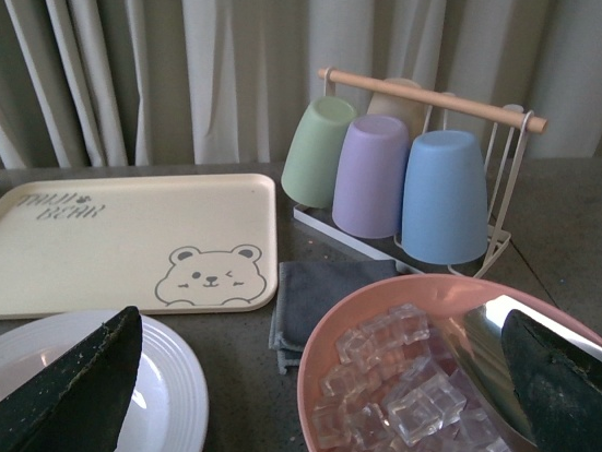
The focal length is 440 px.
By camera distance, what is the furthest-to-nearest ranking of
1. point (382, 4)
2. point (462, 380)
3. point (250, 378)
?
1. point (382, 4)
2. point (250, 378)
3. point (462, 380)

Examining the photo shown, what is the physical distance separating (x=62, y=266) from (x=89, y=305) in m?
0.083

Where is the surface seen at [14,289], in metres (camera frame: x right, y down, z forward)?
(-0.304, 0.068, 0.449)

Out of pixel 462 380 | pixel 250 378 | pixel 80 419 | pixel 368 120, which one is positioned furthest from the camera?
pixel 368 120

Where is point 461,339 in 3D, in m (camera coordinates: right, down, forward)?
(0.116, 0.082, 0.317)

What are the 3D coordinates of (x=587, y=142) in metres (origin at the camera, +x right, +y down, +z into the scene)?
(0.449, -0.131, 0.690)

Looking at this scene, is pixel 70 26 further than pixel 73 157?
No

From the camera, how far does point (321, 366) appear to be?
285mm

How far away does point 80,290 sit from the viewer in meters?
0.448

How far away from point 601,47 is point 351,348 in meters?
0.592

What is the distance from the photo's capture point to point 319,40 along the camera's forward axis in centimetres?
58.4

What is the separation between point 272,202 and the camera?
1.917 ft

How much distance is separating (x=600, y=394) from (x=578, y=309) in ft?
1.387

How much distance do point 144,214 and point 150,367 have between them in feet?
0.893

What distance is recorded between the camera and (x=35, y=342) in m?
0.360

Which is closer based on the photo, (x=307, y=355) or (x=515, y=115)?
(x=307, y=355)

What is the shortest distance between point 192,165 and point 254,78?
0.174 meters

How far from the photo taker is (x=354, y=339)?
0.303 metres

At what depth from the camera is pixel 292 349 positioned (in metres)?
0.374

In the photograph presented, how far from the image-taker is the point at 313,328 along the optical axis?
0.391 meters

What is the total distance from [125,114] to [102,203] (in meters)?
0.152

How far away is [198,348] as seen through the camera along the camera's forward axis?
38.5 centimetres

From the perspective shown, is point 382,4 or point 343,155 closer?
point 343,155
